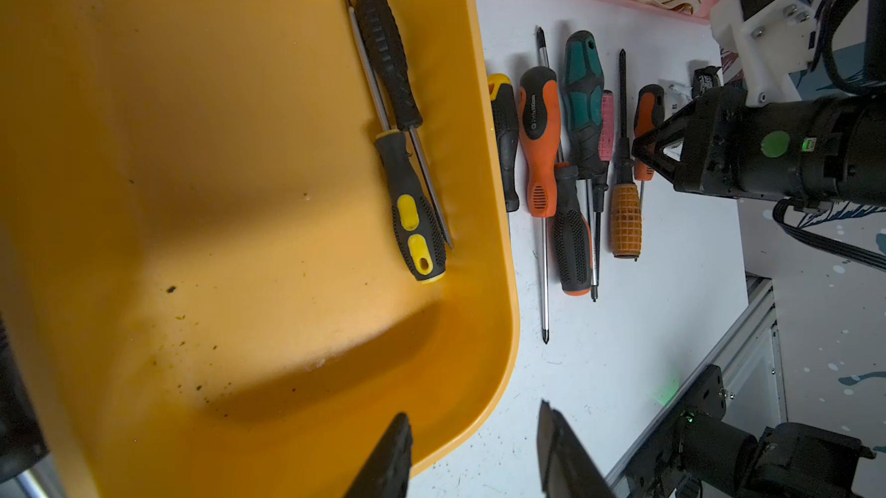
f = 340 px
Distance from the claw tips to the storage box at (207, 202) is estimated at 15.1 cm.
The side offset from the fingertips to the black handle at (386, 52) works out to 4.8 cm left.
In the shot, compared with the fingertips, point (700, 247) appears higher.
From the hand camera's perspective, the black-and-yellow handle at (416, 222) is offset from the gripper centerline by 1.0 cm up.
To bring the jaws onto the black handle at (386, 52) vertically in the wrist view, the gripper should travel 8.9 cm up.
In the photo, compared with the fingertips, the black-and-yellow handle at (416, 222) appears higher.
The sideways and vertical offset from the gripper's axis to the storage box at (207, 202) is 12.3 cm left and 3.2 cm up.
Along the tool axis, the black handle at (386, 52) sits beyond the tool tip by 14.1 cm.
